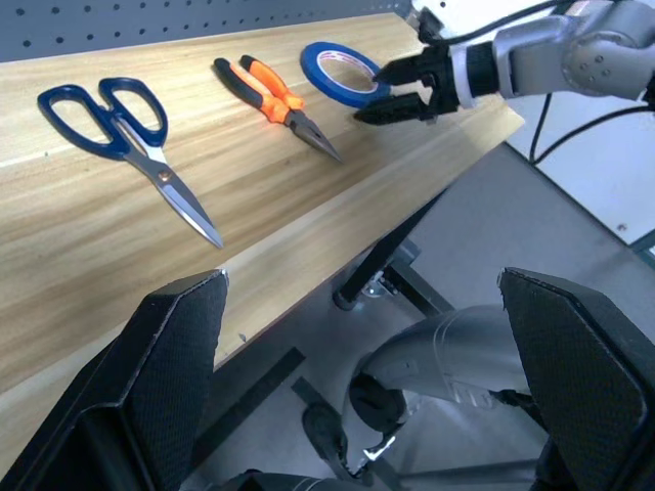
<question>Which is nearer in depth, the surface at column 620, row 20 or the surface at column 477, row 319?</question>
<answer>the surface at column 620, row 20</answer>
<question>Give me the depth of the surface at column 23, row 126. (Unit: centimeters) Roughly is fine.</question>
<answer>29 centimeters</answer>
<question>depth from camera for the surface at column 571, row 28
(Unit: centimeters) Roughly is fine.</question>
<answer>33 centimeters</answer>
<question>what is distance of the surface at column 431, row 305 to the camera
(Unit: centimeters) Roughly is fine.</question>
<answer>98 centimeters</answer>
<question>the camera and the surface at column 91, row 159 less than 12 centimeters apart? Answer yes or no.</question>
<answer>no</answer>
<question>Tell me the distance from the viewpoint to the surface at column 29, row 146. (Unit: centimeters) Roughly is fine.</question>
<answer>28 centimeters</answer>
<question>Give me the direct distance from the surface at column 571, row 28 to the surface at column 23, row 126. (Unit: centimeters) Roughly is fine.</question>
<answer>43 centimeters</answer>
